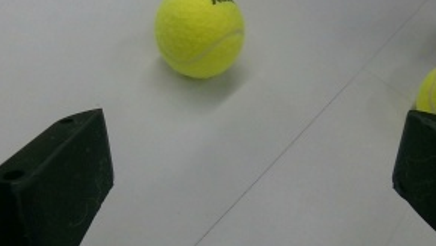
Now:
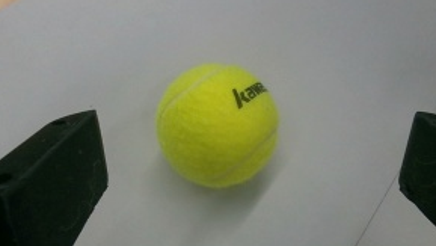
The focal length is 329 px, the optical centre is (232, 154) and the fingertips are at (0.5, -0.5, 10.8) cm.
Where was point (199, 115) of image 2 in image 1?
[186, 6]
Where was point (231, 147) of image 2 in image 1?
[206, 30]
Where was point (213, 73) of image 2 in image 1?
out of view
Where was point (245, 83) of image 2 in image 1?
out of view
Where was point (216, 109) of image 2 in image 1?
[198, 3]
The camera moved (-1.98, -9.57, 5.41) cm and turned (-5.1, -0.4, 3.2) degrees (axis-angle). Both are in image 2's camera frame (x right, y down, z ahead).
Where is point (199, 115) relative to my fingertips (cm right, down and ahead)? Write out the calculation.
In image 1: (186, 6)
Lens distortion: small
Corrected for the turn = (186, 6) rotated by (5.1, 0.4, -3.2) degrees = (177, -28)
Shift in y = -28 - 115 = -143 px
Pixels from centre = -28 - 154 = -182 px
Depth = (focal length * move down - pixels from centre * move ahead) / shift = (329 * (-9.57) - (-182) * 5.41) / (-143) = (-3148.53 - (-984.62)) / (-143) = -2163.91 / (-143) = 15.1 cm
Right of the camera = (x - centre x) * depth / focal length = (199 - 232) * 15.1 / 329 = -1.5 cm
Down from the camera = (y - centre y) * depth / focal length = (115 - 154) * 15.1 / 329 = -1.8 cm
Offset = (right, down, depth) - fingertips = (-1.5, -1.8, 15.1) - (0.5, -0.5, 10.8) = (-2.0, -1.3, 4.3) cm
Would closing now pinch that exact spot? no
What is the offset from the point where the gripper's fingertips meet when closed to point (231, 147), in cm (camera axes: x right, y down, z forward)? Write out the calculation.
In image 1: (206, 30)
Lens distortion: small
Corrected for the turn = (206, 30) rotated by (5.1, 0.4, -3.2) degrees = (199, -3)
Shift in y = -3 - 147 = -150 px
Pixels from centre = -3 - 154 = -157 px
Depth = (focal length * move down - pixels from centre * move ahead) / shift = (329 * (-9.57) - (-157) * 5.41) / (-150) = (-3148.53 - (-849.37)) / (-150) = -2299.16 / (-150) = 15.3 cm
Right of the camera = (x - centre x) * depth / focal length = (231 - 232) * 15.3 / 329 = 0.0 cm
Down from the camera = (y - centre y) * depth / focal length = (147 - 154) * 15.3 / 329 = -0.3 cm
Offset = (right, down, depth) - fingertips = (0.0, -0.3, 15.3) - (0.5, -0.5, 10.8) = (-0.5, 0.2, 4.5) cm
Would closing now pinch that exact spot? no
